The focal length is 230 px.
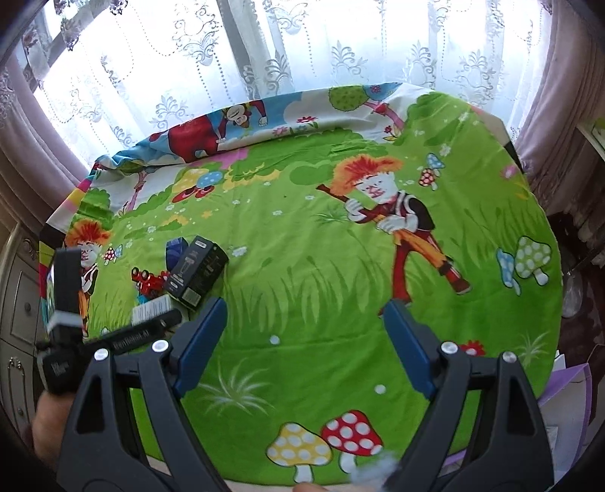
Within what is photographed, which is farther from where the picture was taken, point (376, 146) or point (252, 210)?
point (376, 146)

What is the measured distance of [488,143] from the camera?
0.218m

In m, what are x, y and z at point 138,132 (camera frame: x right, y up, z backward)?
(-0.481, 0.299, -0.495)

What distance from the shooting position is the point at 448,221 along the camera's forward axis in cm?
27.0

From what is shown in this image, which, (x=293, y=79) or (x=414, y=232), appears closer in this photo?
(x=414, y=232)

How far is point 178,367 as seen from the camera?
64 mm

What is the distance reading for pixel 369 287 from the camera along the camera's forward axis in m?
0.244

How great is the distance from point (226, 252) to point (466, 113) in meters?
0.401

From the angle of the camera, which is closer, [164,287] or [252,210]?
[164,287]

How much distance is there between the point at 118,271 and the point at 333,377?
15.49 inches

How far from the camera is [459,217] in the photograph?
0.845 ft

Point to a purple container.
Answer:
(567, 390)

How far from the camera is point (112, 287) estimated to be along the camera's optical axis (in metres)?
0.302

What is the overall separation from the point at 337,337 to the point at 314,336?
0.024m

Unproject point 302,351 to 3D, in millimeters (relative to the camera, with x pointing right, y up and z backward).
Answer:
(-4, -117, -217)

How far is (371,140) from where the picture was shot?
0.393 metres

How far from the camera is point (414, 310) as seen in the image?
0.219 metres

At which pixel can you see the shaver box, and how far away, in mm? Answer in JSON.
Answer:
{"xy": [197, 271], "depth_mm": 246}

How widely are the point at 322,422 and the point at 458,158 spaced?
14.37 inches
